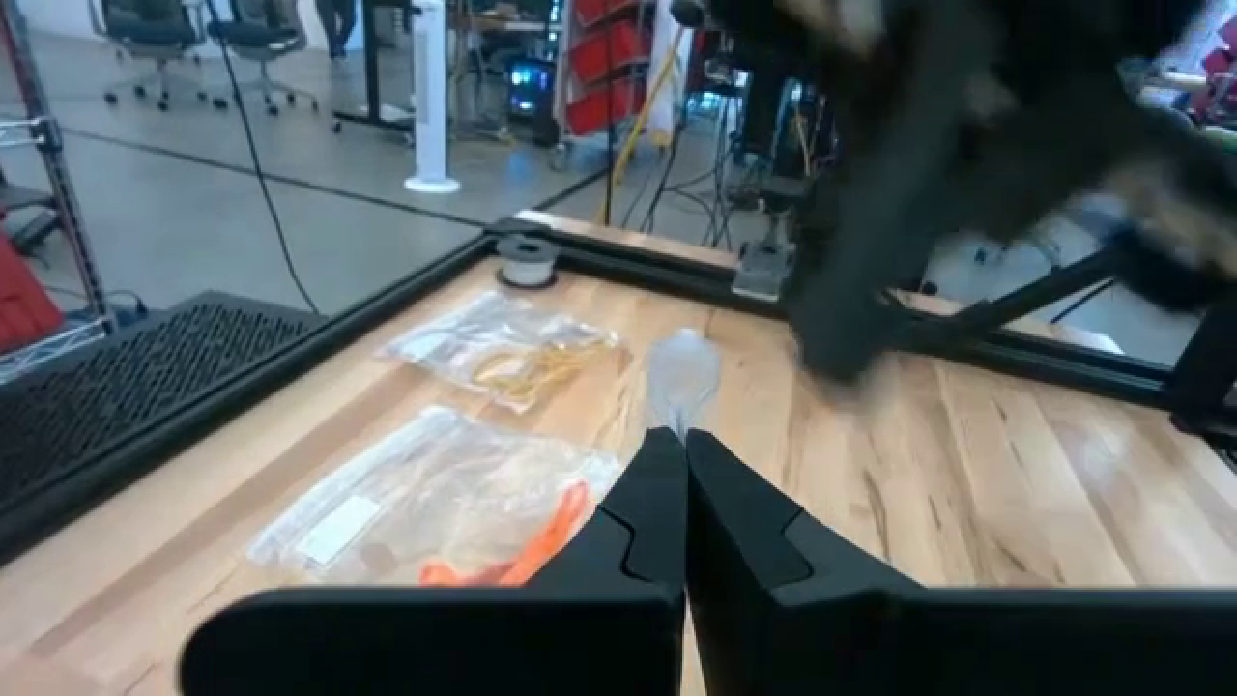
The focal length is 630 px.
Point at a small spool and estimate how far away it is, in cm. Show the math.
Pixel: (530, 254)
Edges: (503, 262), (553, 262)
Span in the image = 553 - 503 = 50 px
True span ~ 5.3 cm
Depth = focal length * true span / span in the image = 630 * 5.3 / 50 = 66.8 cm
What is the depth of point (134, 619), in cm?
28.4
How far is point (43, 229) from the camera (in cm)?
233.9
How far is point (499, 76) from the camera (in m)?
4.417
